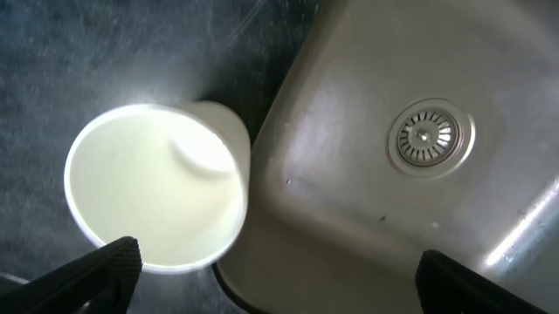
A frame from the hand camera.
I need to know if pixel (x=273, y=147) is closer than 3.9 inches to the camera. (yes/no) no
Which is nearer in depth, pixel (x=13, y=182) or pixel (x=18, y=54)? pixel (x=18, y=54)
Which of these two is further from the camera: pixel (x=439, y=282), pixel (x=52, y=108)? pixel (x=52, y=108)
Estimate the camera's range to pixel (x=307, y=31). roughly 7.0 inches
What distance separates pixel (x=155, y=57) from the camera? roughly 7.2 inches
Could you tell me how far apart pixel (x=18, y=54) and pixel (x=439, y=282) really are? roughly 10.1 inches
